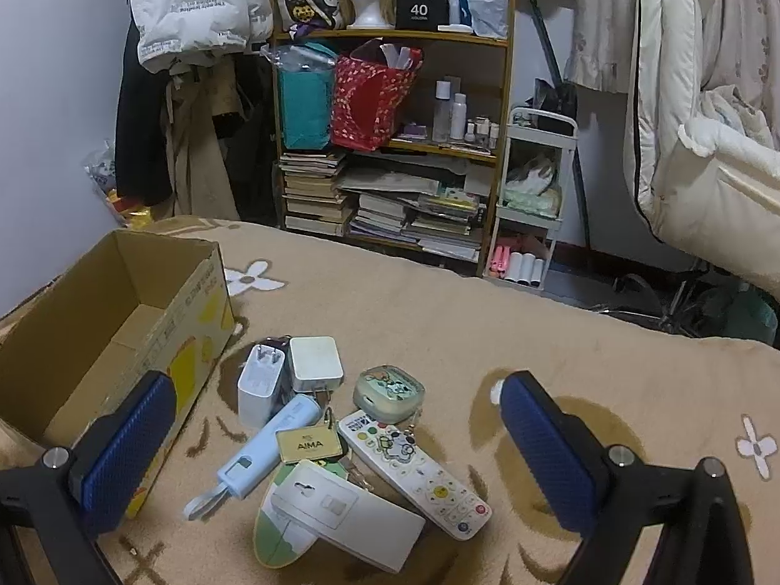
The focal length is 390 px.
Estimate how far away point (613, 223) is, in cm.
110.9
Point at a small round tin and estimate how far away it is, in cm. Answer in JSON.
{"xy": [388, 390], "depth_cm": 30.9}
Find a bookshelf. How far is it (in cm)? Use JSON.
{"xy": [396, 134], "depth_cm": 109.1}
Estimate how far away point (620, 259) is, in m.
1.143
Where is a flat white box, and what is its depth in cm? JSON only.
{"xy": [349, 513], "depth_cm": 23.3}
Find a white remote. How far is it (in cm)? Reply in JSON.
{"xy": [412, 463], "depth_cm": 26.9}
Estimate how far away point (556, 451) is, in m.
0.069
